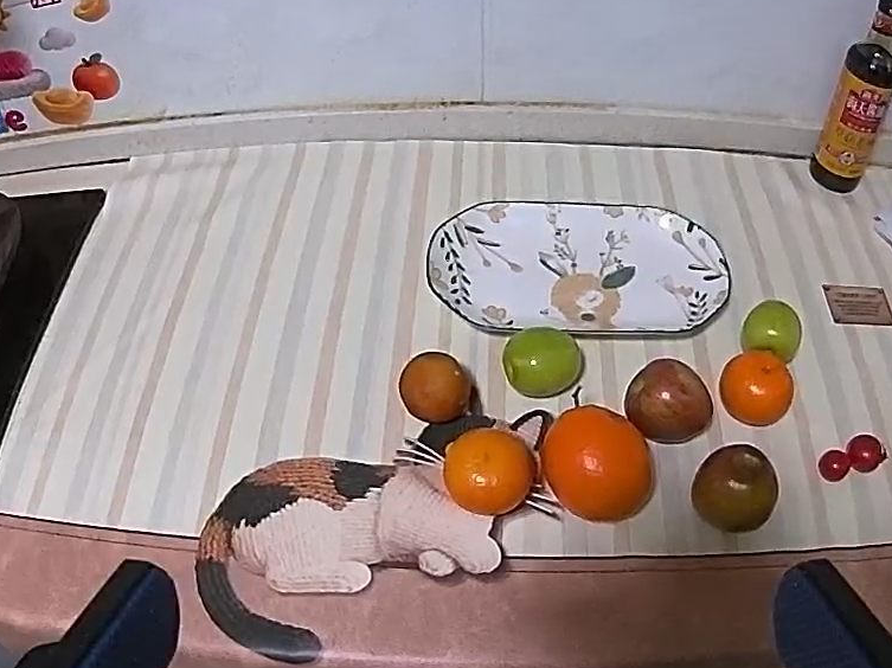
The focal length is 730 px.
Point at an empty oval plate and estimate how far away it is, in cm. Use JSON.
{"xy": [469, 259], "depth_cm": 66.6}
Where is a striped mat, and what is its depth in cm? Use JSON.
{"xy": [256, 283], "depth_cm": 66.3}
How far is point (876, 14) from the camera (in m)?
0.593
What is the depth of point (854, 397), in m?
0.583
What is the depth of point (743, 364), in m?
0.557
